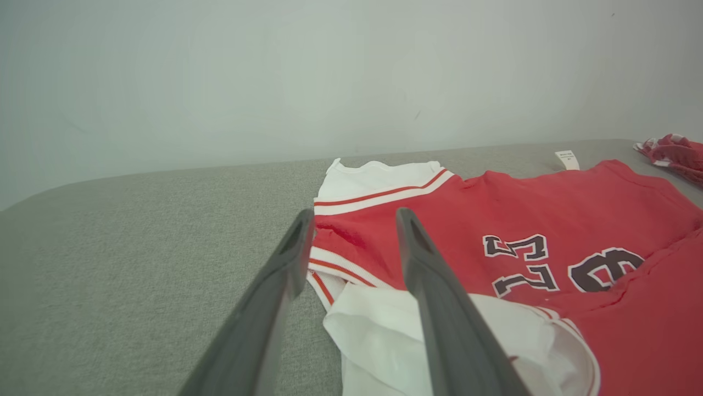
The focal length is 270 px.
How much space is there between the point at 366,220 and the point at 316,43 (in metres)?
0.333

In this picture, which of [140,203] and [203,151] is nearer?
[140,203]

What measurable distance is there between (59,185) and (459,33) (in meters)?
0.769

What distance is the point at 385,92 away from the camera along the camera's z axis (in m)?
0.497

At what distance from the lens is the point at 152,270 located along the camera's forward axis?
0.210m

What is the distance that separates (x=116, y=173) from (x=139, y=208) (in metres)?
0.288

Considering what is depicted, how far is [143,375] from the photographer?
15.2 centimetres

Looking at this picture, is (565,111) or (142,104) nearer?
(142,104)

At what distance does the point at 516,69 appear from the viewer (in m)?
0.518

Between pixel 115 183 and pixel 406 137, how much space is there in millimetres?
493

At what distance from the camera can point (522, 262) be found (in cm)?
23.3

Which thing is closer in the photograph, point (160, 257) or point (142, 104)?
point (160, 257)

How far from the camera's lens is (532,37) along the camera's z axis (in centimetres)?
48.6

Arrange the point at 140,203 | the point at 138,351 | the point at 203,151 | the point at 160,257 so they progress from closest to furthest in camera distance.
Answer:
the point at 138,351 < the point at 160,257 < the point at 140,203 < the point at 203,151

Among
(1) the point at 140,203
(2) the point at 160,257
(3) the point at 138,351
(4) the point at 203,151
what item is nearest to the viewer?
(3) the point at 138,351

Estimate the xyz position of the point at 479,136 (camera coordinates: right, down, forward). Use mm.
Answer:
(291, -168, 598)

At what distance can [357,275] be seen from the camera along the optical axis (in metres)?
0.201

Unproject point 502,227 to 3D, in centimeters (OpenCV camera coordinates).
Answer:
(15.5, 1.8, 26.9)

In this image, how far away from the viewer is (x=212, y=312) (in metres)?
0.184

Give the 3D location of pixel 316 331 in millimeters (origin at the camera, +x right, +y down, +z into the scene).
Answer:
(-23, 82, 179)

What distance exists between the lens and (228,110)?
1.497 feet

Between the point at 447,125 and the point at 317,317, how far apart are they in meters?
0.513

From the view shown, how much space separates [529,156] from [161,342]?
53.9cm
